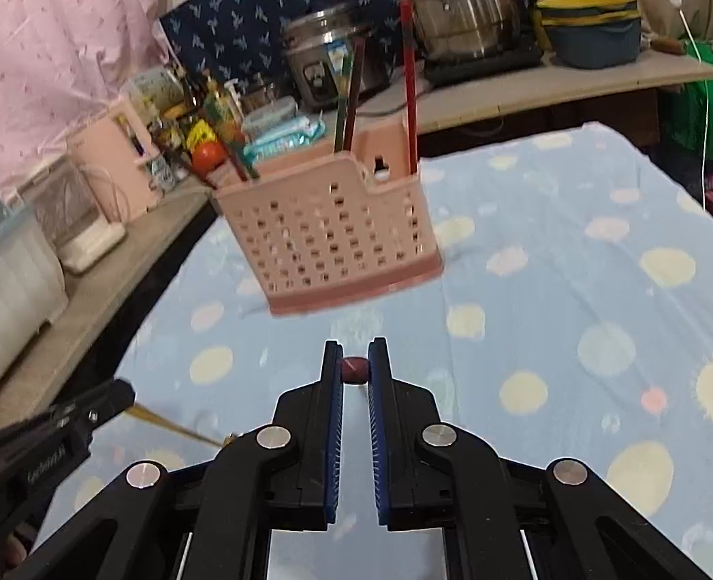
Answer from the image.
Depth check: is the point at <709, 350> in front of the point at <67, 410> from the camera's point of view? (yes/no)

no

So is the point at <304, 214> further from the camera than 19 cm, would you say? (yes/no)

yes

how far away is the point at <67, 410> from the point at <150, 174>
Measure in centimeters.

83.1 cm

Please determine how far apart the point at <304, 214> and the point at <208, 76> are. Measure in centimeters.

102.5 cm

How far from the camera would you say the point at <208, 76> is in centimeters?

111.3 cm

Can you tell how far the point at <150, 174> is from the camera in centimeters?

85.1 cm

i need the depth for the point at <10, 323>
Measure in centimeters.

46.0 cm

